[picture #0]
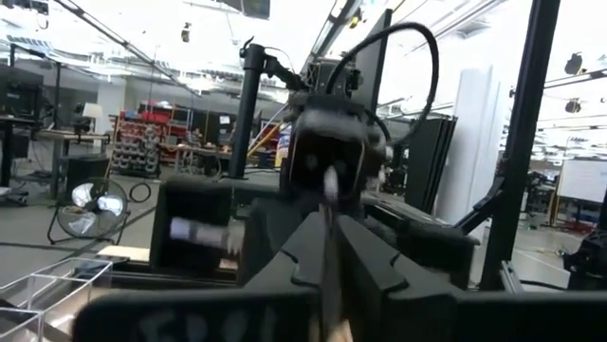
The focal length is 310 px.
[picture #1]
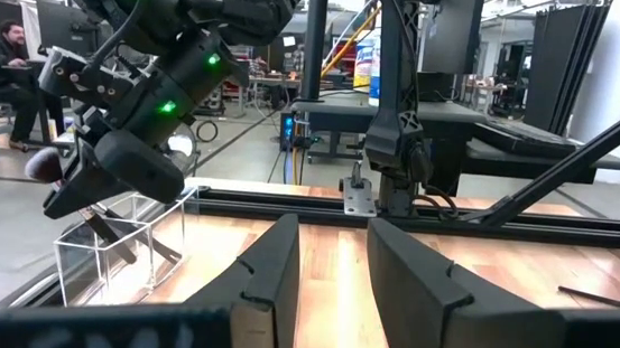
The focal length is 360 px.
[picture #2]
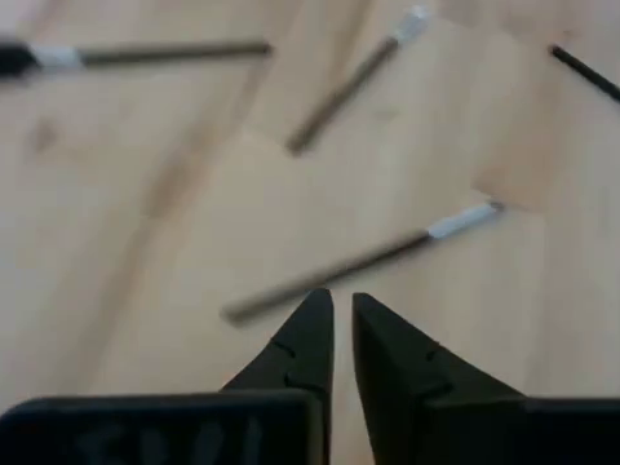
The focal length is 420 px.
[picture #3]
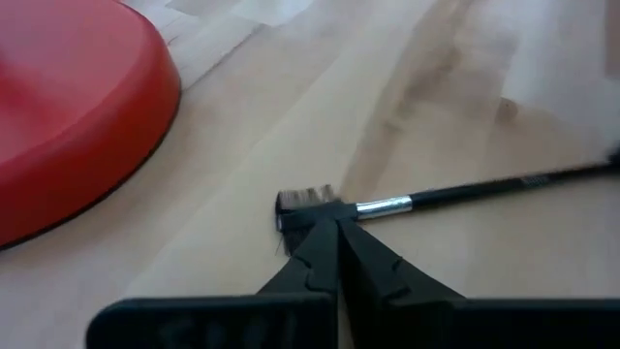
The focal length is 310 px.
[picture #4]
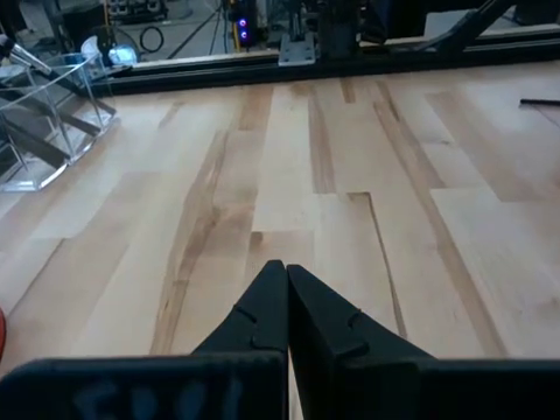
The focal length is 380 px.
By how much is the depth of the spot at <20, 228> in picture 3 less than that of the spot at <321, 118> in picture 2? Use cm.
12 centimeters
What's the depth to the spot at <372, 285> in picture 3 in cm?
7 centimeters
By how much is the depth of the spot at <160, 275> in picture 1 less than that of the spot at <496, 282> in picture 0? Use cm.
16 centimeters
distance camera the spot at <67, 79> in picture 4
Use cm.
37 centimeters
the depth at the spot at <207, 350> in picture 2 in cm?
17 centimeters
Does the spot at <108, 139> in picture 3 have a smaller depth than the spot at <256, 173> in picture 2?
yes
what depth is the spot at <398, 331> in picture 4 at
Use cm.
19 centimeters
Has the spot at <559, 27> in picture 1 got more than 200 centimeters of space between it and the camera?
yes
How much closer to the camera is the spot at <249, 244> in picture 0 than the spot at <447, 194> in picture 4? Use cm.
12 centimeters
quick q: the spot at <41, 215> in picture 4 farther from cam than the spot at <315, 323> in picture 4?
yes
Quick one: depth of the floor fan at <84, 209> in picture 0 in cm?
261 centimeters
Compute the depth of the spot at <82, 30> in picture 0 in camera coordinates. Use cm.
431 centimeters
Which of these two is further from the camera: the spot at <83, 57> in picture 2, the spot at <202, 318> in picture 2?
the spot at <83, 57> in picture 2
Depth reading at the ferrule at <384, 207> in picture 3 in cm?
12 centimeters
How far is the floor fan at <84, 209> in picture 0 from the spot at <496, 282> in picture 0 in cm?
304 centimeters
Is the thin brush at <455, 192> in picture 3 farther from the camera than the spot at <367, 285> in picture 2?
no
